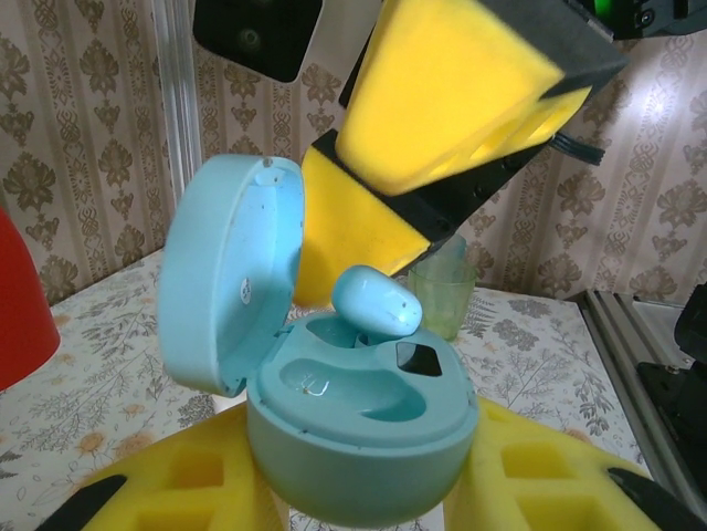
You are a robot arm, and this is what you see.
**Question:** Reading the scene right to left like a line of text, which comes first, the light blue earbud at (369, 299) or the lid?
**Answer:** The light blue earbud.

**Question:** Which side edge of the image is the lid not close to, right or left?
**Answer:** Right.

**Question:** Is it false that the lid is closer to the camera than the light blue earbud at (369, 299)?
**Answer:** No.

